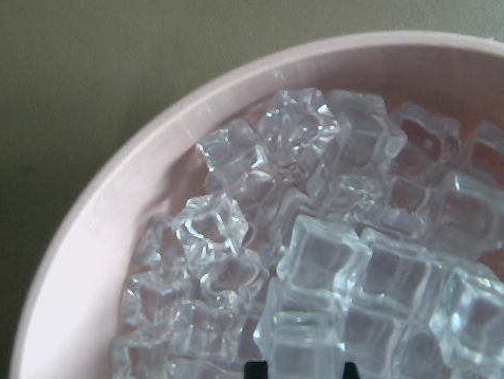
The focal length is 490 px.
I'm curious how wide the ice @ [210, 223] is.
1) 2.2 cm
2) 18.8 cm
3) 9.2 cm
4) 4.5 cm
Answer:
1
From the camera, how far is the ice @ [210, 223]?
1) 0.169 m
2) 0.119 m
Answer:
1
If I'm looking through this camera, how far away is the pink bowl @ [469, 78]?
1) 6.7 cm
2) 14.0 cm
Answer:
2
